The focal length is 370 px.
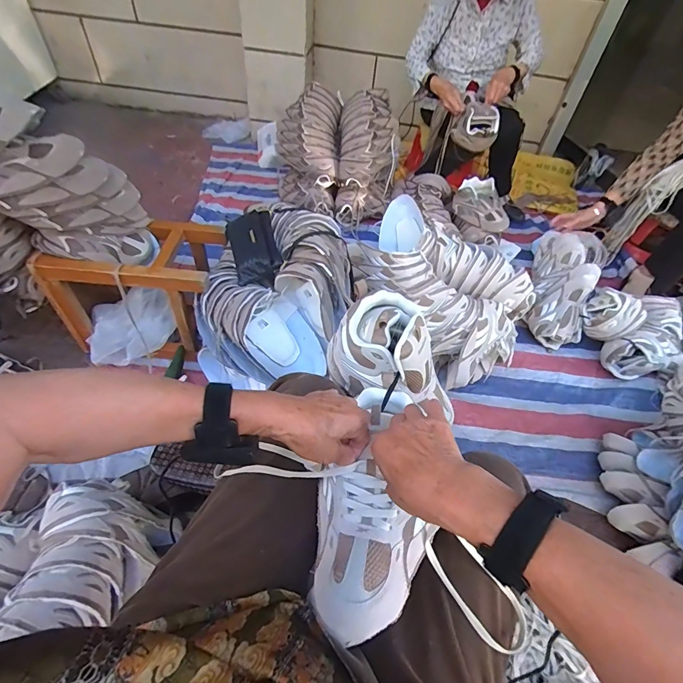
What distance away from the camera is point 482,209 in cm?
134.3

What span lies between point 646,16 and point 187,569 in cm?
223.7

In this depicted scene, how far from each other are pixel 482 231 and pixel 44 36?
79.92 inches

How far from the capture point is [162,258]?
86.3cm

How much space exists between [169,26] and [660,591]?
2587 mm

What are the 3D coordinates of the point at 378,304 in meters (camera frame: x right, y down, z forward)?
(0.055, -0.054, 0.545)

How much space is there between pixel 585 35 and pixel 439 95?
2.507 ft

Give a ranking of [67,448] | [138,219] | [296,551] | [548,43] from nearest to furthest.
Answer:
[67,448] < [296,551] < [138,219] < [548,43]

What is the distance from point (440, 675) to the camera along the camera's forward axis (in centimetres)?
35.2

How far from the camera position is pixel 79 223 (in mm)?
799

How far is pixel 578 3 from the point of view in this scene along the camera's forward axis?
56.92 inches

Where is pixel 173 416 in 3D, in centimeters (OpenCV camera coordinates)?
(-13.6, 6.1, 30.0)

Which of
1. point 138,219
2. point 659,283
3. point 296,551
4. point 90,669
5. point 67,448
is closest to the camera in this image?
point 90,669

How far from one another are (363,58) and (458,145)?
2.524ft

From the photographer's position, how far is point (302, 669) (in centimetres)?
31.8

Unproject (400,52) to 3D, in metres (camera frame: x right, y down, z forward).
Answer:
(0.265, -1.306, 1.678)

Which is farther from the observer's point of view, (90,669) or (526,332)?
(526,332)

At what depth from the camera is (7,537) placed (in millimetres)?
619

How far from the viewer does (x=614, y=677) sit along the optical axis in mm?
194

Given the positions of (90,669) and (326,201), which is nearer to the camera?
(90,669)

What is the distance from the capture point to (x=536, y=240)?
140.0 centimetres

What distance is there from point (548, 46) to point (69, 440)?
213.5cm
